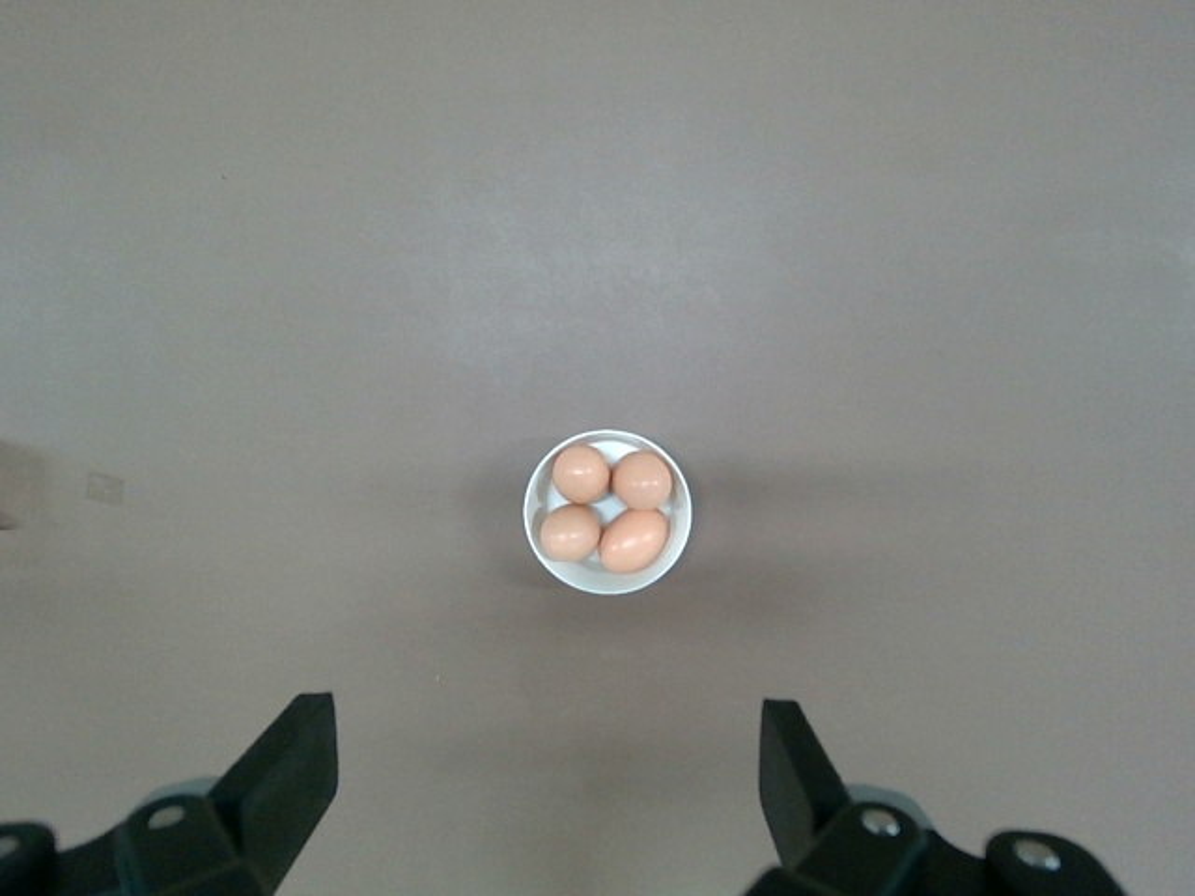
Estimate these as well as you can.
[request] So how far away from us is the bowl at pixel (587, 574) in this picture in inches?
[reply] 20.6
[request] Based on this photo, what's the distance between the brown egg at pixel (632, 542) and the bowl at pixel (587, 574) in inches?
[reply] 1.6
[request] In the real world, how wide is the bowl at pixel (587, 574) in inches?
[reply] 4.8
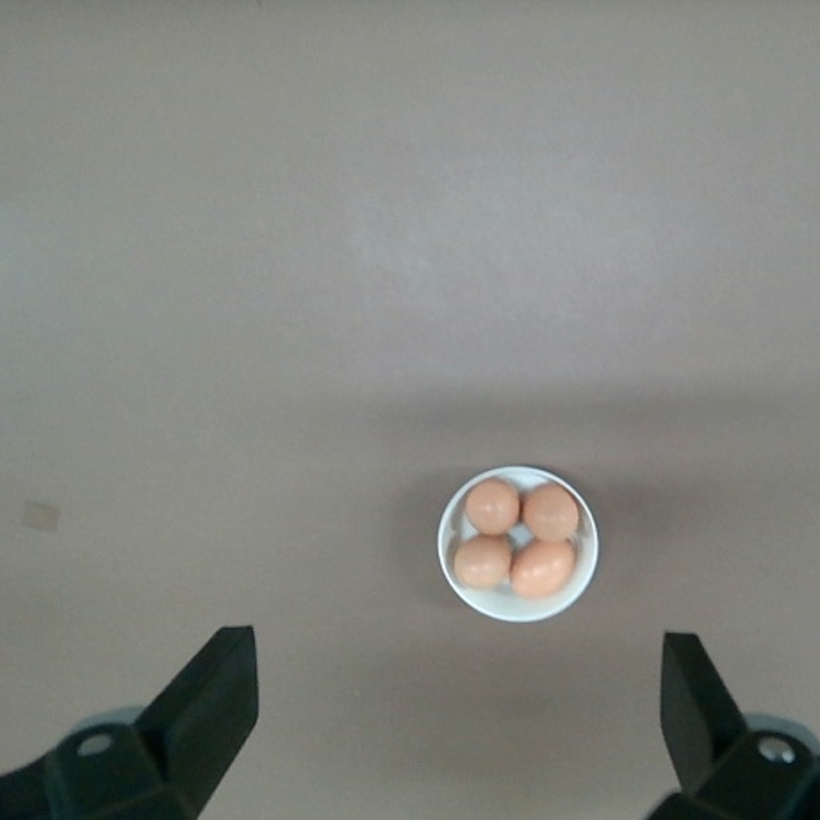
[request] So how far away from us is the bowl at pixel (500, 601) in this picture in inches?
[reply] 20.7
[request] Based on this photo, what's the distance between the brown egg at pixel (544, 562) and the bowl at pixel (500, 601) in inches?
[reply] 1.9
